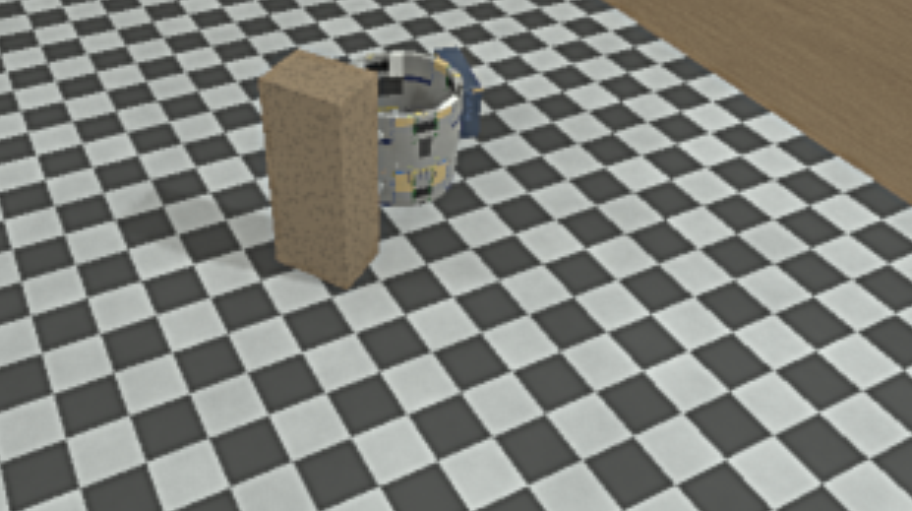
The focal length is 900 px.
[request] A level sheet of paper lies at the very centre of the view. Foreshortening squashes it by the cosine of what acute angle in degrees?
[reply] Approximately 48 deg
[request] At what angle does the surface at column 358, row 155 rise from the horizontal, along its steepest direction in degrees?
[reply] Approximately 90 deg
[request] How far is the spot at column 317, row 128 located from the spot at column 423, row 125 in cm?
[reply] Approximately 11.5 cm
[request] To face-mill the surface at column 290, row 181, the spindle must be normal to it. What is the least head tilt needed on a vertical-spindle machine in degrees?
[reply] Approximately 90 deg
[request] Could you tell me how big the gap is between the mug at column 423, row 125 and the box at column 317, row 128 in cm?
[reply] Approximately 1.6 cm
